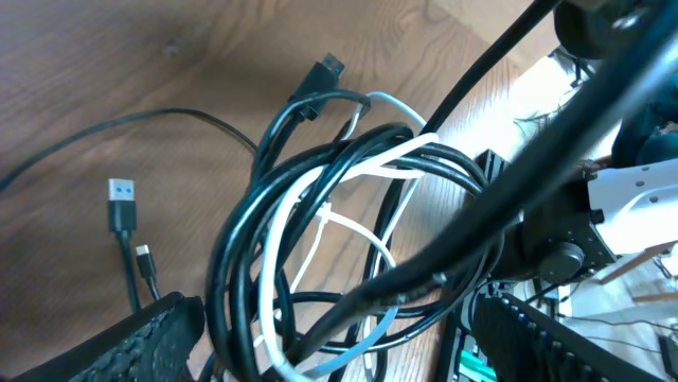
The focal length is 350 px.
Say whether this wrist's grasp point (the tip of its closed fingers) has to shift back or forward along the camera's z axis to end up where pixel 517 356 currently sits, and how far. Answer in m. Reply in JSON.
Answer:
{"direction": "back", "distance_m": 0.021}

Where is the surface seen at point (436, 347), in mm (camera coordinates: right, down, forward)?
(104, 170, 372)

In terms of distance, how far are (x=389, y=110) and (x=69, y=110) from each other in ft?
1.261

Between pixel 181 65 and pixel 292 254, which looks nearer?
pixel 292 254

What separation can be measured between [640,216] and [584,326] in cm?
188.5

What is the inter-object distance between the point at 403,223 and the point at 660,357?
2.277 m

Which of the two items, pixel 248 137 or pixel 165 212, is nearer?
pixel 165 212

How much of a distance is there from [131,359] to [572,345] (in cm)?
8.3

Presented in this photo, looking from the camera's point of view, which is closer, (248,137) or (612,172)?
(612,172)

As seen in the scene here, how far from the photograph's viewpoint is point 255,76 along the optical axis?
0.433 meters

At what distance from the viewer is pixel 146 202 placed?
31.0cm

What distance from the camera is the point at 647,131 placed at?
1.517 metres

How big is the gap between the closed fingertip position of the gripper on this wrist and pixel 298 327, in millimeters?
246

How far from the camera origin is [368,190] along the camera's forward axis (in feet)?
1.409

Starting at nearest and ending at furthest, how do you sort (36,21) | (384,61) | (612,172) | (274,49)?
1. (612,172)
2. (36,21)
3. (274,49)
4. (384,61)

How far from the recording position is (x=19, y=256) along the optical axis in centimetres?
25.4

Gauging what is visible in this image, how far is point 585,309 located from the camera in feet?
6.029

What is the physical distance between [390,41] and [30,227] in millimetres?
554

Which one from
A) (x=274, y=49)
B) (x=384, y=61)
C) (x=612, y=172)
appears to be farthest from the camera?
(x=384, y=61)

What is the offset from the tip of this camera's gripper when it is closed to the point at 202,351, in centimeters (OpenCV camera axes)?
(-11.1, 9.5, 17.9)

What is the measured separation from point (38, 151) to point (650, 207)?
1.670 feet

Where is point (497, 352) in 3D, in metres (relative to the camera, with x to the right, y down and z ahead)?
(0.038, 0.039, 0.083)

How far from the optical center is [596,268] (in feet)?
1.047

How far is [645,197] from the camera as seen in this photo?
0.280 meters

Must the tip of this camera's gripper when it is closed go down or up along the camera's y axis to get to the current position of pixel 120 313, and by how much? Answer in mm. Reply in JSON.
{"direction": "down", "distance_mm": 61}

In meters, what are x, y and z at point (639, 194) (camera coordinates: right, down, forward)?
(0.246, 0.003, 0.281)

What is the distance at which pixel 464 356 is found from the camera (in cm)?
36.8
